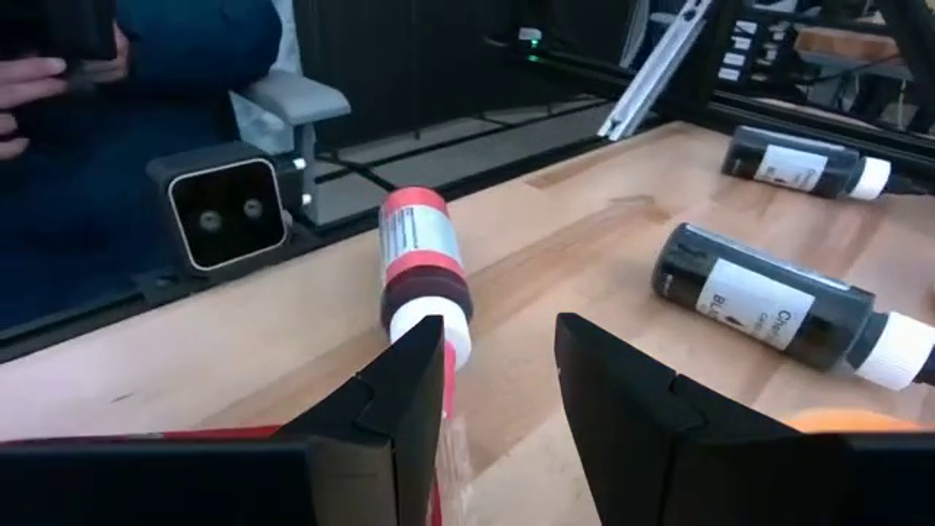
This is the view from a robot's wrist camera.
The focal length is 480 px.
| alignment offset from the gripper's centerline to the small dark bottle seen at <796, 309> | 11.5 centimetres right; 2.5 centimetres down |
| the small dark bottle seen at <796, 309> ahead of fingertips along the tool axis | 6.6 centimetres |
